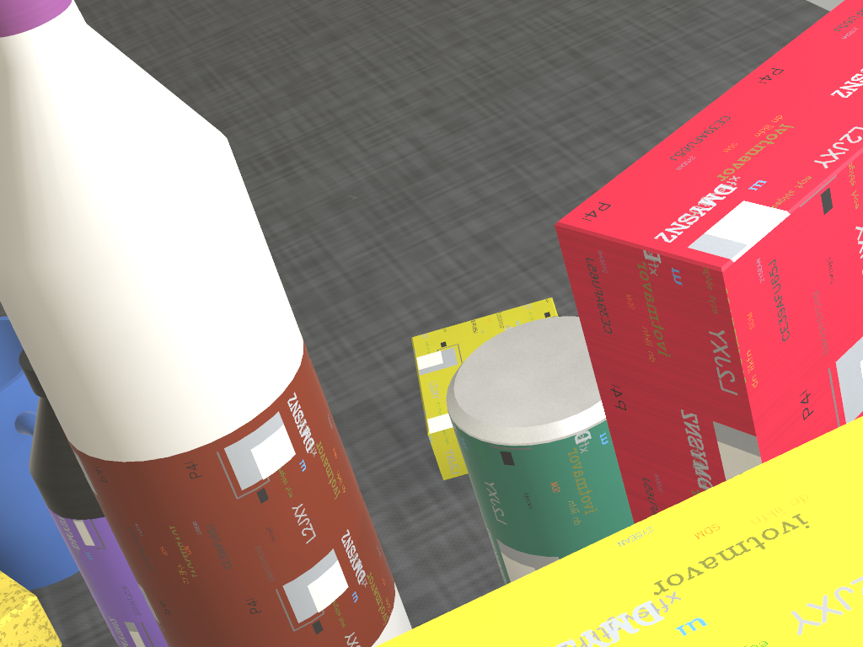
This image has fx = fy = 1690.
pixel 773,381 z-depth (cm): 47
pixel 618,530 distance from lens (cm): 61
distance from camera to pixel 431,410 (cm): 75
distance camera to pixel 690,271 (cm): 45
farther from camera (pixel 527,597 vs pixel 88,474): pixel 88,474
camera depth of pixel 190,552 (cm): 57
